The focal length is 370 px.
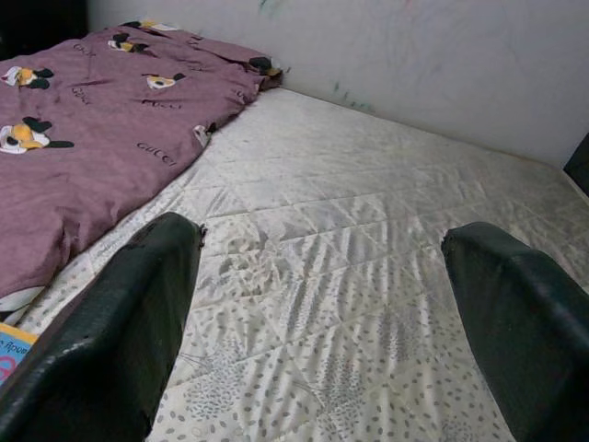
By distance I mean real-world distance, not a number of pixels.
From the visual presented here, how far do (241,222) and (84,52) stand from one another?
0.863 m

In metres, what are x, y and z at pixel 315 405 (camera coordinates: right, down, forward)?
(0.025, 0.225, 0.450)

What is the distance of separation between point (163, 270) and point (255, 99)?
1.228m

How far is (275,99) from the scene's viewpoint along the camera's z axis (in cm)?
127.3

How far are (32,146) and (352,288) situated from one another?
661mm

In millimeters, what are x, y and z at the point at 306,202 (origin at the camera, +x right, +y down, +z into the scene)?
(27, -34, 807)

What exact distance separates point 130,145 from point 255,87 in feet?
1.852

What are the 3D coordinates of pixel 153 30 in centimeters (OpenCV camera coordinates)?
(-50.0, -66.4, 132.3)

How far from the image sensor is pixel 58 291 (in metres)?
0.503

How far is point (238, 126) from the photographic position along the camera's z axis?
1.037m

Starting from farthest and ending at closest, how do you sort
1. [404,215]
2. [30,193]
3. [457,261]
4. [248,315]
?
1. [404,215]
2. [30,193]
3. [248,315]
4. [457,261]

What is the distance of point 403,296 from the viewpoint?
63.7 centimetres

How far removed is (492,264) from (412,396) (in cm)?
47.8

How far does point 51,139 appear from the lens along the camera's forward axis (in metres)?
0.756

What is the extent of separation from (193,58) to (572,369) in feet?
4.503

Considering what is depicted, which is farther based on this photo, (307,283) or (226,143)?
(226,143)

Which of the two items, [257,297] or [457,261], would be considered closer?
[457,261]

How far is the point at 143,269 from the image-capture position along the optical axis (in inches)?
2.69

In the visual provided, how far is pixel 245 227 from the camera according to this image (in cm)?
69.0

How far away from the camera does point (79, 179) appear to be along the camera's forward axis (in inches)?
26.25

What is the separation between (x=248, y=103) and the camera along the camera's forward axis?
1.175 m

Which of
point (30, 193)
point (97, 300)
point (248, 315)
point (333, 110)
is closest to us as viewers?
point (97, 300)

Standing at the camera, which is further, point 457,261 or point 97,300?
point 457,261
